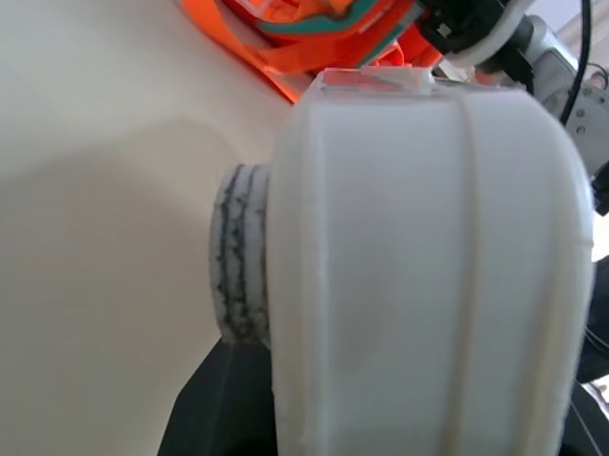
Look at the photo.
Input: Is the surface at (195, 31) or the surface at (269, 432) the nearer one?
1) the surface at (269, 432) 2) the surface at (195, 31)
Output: 1
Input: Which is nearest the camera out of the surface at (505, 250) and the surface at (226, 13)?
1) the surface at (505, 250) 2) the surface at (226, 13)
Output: 1
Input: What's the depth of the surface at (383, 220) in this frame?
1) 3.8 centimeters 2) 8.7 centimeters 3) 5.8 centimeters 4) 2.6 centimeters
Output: 3
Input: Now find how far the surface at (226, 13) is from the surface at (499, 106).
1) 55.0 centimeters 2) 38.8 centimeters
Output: 2
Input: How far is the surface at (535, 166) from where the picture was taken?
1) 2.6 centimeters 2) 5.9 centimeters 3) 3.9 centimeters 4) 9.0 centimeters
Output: 2
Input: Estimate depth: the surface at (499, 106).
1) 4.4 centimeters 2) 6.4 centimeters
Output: 2
